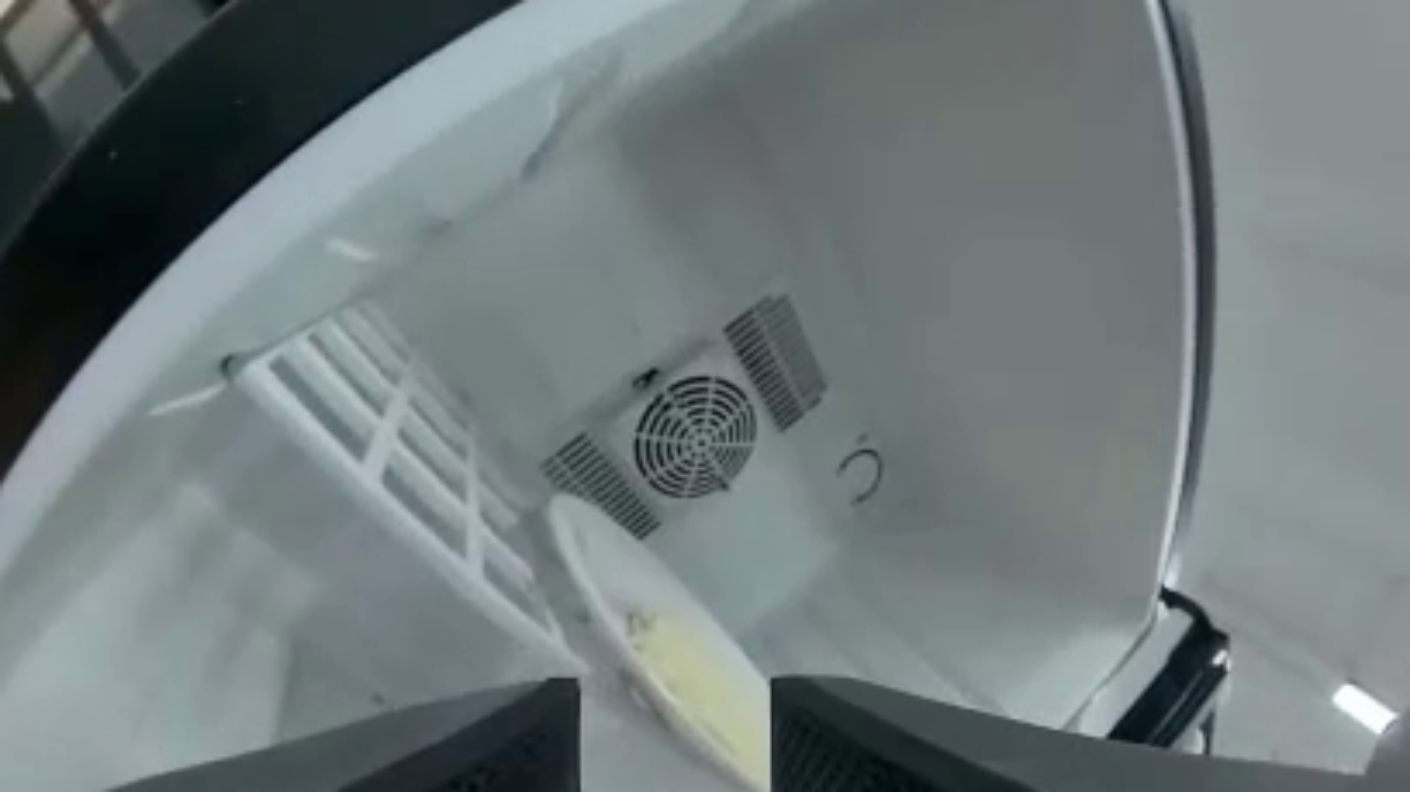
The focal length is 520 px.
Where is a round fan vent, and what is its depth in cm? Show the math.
Pixel: (699, 427)
Opposite edges: (649, 484), (742, 391)
Span in pixels = √((742 - 649)² + (484 - 391)²) = 132 px
Real span ≈ 8.2 cm
Depth = focal length · real span / span in pixels = 520 · 8.2 / 132 = 32.3 cm
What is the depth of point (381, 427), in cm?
12.8
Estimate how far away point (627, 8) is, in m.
0.058
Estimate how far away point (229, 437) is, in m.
0.226
